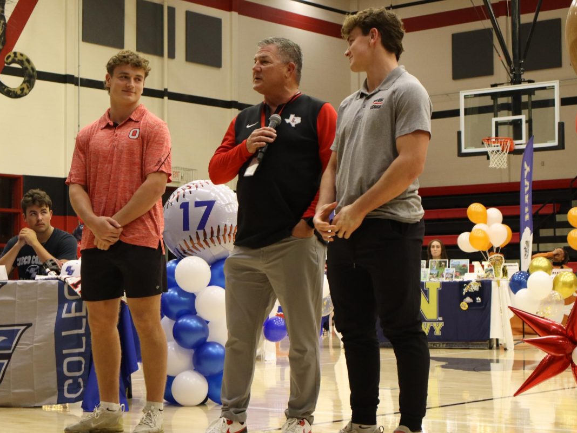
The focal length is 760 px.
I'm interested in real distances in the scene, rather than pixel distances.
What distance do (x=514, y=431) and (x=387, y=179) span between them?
4.58 feet

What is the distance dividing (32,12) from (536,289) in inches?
398

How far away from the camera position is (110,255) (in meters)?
3.18

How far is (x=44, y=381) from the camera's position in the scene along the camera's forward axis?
415 centimetres

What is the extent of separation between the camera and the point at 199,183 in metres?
4.64

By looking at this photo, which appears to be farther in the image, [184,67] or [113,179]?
[184,67]

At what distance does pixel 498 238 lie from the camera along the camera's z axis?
9.11 m

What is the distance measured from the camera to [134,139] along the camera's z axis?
10.8ft

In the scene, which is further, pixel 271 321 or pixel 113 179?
pixel 271 321

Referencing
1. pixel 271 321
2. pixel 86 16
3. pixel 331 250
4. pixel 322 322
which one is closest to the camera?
pixel 331 250

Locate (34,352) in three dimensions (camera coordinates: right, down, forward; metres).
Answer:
(-1.40, 0.75, 4.19)

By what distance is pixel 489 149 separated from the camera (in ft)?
41.3

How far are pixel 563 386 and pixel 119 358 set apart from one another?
9.79ft

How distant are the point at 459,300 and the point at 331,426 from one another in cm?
518

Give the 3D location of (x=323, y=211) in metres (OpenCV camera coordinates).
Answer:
(0.12, -0.02, 2.74)

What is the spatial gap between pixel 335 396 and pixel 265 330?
2.06m

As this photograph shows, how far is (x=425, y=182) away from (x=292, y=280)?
15413 mm

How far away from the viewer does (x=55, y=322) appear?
4226 mm

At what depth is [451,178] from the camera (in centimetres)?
1745

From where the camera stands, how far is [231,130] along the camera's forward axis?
3.14 m

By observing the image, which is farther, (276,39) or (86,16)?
(86,16)

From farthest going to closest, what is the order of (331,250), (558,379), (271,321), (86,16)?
(86,16)
(271,321)
(558,379)
(331,250)

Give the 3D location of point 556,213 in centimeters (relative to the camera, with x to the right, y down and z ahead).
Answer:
(539, -6, 1540)
